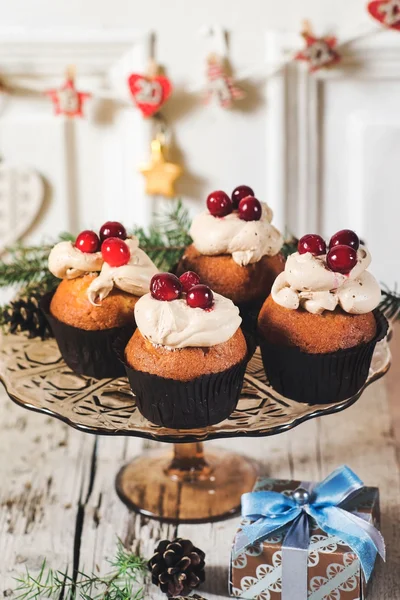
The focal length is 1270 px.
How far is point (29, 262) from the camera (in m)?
0.84
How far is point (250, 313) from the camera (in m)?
0.77
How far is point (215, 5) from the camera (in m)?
1.13
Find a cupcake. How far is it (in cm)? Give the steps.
Pixel: (322, 321)
Edges: (308, 403), (340, 231)
Apparent size = sqrt((340 - 308)^2 + (403 - 231)^2) = 175 px
Real size: about 9.7 cm
Distance = focal length * real size / apparent size = 1270 * 9.7 / 175 = 70.4 cm
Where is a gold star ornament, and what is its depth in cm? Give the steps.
Pixel: (160, 172)
Edges: (155, 138), (165, 197)
Apparent size = sqrt((165 - 155)^2 + (197 - 138)^2) = 60 px
Real size: about 5.4 cm
Distance = focal length * real size / apparent size = 1270 * 5.4 / 60 = 114.3 cm
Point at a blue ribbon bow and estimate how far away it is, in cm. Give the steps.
Pixel: (298, 530)
Edges: (238, 534), (368, 522)
Apparent size = sqrt((368 - 238)^2 + (534 - 522)^2) = 131 px
Real size: about 6.9 cm
Distance = focal length * real size / apparent size = 1270 * 6.9 / 131 = 66.9 cm
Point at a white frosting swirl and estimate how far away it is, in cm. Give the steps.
Pixel: (326, 285)
Edges: (274, 282), (380, 289)
Apparent size = sqrt((380 - 274)^2 + (289 - 282)^2) = 106 px
Real size: about 5.8 cm
Distance = focal length * real size / apparent size = 1270 * 5.8 / 106 = 69.5 cm
